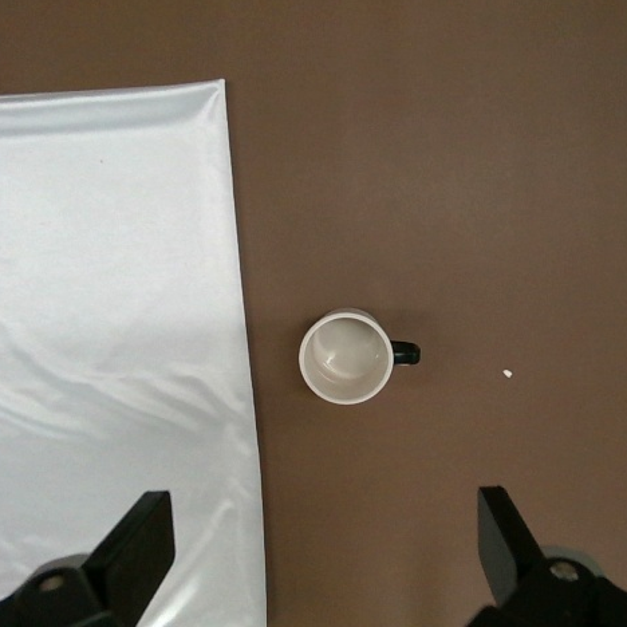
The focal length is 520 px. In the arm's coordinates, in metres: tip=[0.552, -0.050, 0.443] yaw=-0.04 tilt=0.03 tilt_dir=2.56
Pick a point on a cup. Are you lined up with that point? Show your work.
Cup: at (347, 355)
Spot straight below the gripper: (358, 320)
Error right in the image ≈ -0.013 m
Error up in the image ≈ -0.042 m
Image right, in the arm's axes = (cos(yaw), sin(yaw)) = (cos(-0.04), sin(-0.04)) = (0.999, -0.040)
Image up, in the arm's axes = (-sin(yaw), cos(yaw)) = (0.040, 0.999)
Move = error right · image right + error up · image up = -0.013 · (0.999, -0.040) + (-0.042) · (0.040, 0.999) = (-0.015, -0.041) m
Target = tip + move = (0.552, -0.050) + (-0.015, -0.041) = (0.537, -0.091) m
Distance to move = √((-0.015)² + (-0.041)²) = 0.044 m
Lined up (within 0.02 m)? 0.044 ≥ 0.02, so no
